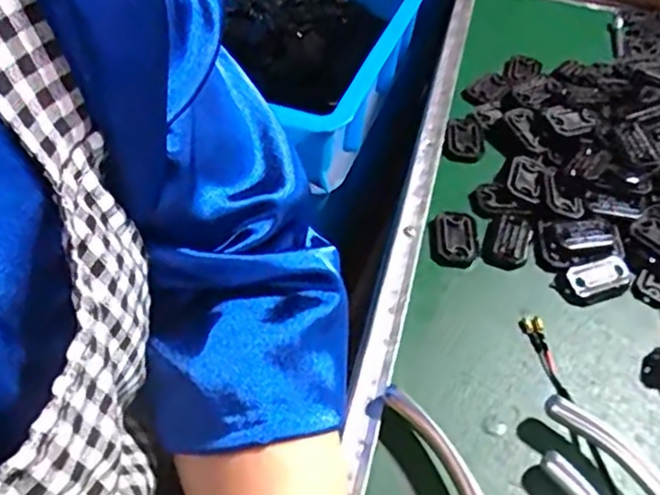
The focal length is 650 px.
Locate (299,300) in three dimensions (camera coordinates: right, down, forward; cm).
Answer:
(-1.3, 2.3, 28.1)

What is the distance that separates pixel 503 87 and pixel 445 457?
12.83 inches

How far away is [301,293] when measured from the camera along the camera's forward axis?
0.922 feet

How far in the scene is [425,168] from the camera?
47.4cm

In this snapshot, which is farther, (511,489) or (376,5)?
(376,5)

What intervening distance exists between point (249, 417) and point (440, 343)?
159mm

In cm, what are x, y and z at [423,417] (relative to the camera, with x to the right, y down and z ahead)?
(4.7, 8.6, 33.0)

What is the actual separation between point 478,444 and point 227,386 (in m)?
0.154

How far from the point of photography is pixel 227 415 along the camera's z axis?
0.842 ft

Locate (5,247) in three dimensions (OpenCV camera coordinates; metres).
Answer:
(-0.090, 0.000, 0.182)

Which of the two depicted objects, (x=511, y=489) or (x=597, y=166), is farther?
(x=597, y=166)

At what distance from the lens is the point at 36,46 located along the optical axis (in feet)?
0.591

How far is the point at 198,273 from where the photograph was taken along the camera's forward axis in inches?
10.44

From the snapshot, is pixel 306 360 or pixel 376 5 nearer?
pixel 306 360

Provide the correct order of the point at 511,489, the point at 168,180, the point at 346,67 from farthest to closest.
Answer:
the point at 346,67, the point at 511,489, the point at 168,180

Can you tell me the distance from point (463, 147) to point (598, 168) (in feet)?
0.312

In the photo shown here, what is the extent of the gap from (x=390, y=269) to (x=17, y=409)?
0.265 meters

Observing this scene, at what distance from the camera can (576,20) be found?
2.062 feet

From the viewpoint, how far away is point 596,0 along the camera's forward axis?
635mm

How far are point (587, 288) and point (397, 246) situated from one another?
0.121 metres

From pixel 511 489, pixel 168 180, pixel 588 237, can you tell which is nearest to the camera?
pixel 168 180

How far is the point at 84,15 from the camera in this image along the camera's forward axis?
0.596 feet

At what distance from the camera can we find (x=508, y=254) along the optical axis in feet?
1.385
